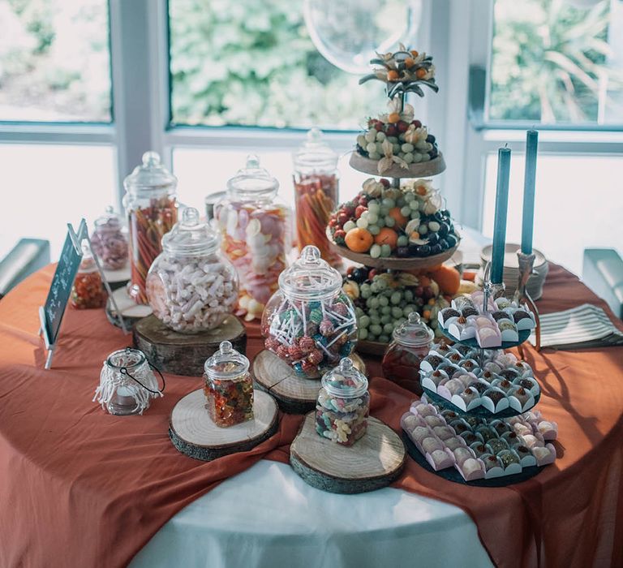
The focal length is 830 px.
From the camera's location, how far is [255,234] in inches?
86.7

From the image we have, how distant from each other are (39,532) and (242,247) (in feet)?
3.13

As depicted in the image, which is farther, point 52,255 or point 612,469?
point 52,255

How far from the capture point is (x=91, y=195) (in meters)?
4.50

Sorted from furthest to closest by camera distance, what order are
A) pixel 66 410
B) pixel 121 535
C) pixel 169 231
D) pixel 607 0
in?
pixel 607 0 > pixel 169 231 > pixel 66 410 > pixel 121 535

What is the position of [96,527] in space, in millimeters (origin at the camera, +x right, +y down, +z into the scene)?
(-384, 434, 1475)

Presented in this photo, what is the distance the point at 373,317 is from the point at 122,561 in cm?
88

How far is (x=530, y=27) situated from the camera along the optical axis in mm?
4062

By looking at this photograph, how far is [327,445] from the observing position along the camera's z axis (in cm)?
161

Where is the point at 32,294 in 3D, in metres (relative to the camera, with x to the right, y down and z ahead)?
(-0.82, 0.03, 2.44)

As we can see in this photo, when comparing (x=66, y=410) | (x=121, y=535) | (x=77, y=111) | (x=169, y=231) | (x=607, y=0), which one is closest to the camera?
(x=121, y=535)

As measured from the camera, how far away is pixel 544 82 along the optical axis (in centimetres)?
418

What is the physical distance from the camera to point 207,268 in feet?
6.49

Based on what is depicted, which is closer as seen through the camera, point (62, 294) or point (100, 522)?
point (100, 522)

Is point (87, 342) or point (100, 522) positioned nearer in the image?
point (100, 522)

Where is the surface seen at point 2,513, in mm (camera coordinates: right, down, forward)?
(-619, 459, 1653)

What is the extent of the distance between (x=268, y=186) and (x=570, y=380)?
0.94 metres

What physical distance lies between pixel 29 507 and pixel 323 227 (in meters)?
1.19

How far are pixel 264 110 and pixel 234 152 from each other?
0.99 metres

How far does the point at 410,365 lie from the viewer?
1896 mm

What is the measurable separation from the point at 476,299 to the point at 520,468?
333 mm

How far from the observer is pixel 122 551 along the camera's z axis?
1.44 meters

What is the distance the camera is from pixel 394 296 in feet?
6.69
